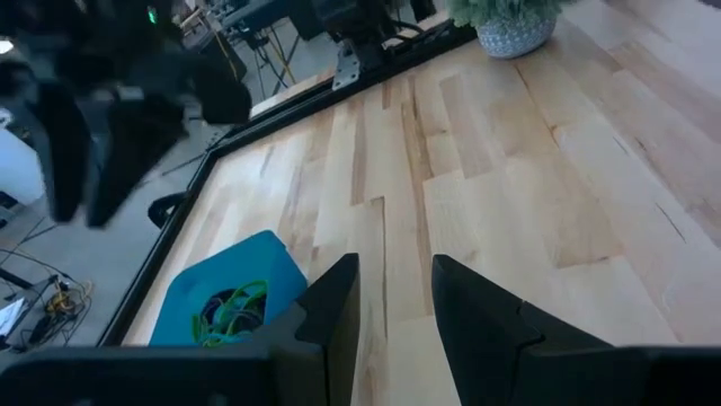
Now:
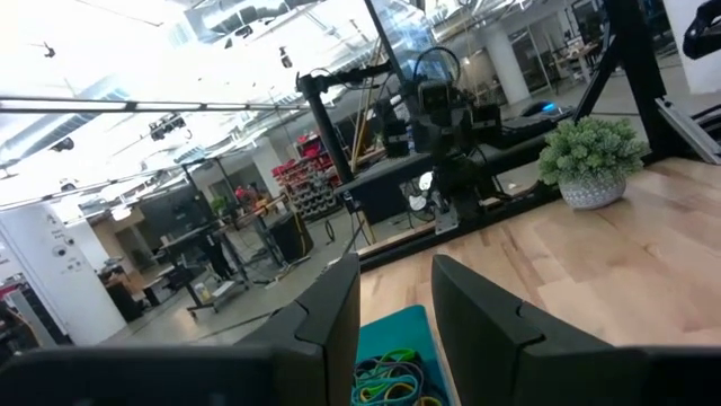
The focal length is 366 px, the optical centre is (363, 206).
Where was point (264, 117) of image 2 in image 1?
out of view
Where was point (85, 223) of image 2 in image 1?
out of view
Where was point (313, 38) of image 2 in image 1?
out of view
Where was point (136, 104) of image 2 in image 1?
out of view
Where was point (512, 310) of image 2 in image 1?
on the gripper
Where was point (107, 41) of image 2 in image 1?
out of view
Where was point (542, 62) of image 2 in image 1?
out of view
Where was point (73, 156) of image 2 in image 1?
out of view
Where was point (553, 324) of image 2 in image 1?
on the gripper
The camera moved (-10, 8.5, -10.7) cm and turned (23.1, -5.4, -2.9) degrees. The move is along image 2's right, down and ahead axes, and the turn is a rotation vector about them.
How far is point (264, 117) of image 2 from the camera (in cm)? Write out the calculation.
Match in image 1: out of view, so can't triangulate
Depth by eye ≈ 430.5 cm
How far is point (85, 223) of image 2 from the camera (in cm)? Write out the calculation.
Match in image 1: out of view, so can't triangulate
Depth by eye ≈ 401.7 cm
